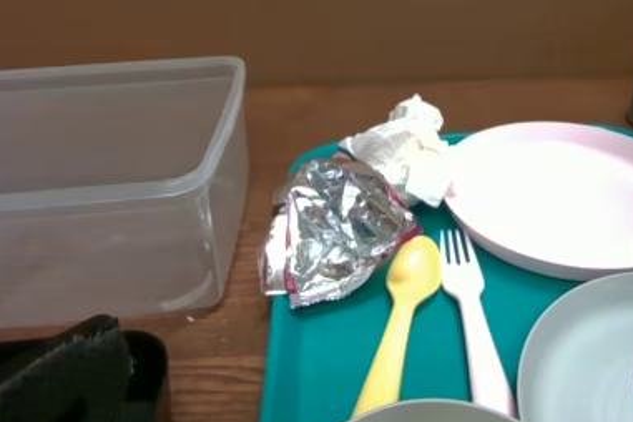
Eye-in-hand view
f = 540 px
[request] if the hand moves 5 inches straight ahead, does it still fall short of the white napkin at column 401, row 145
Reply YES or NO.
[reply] YES.
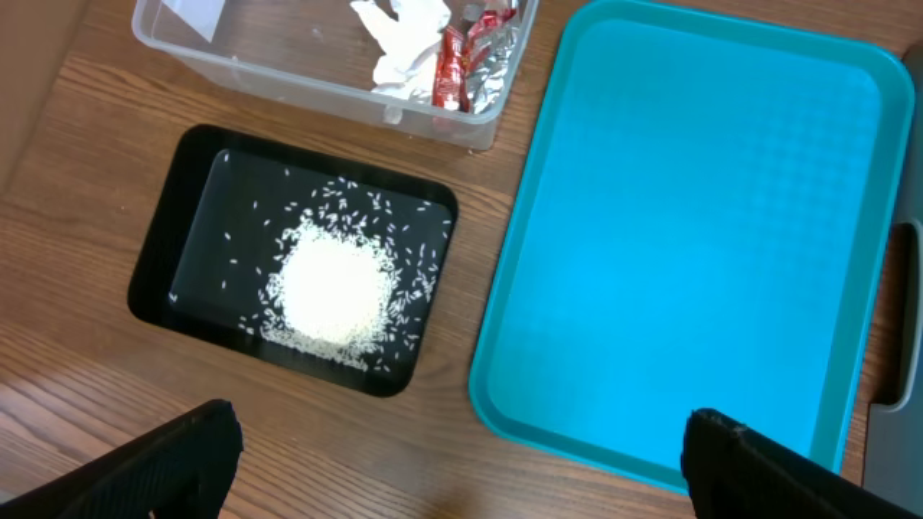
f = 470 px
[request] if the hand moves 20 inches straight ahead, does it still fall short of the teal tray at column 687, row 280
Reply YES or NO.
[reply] NO.
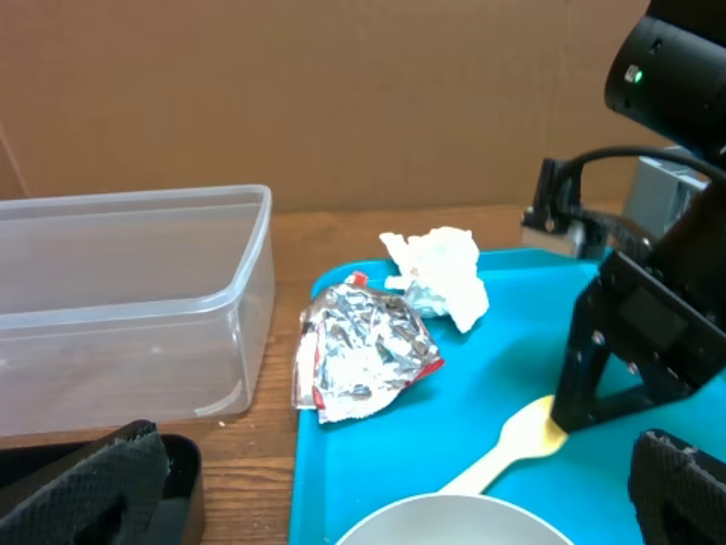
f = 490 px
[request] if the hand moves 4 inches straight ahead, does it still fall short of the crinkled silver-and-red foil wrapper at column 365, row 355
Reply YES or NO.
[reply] YES.
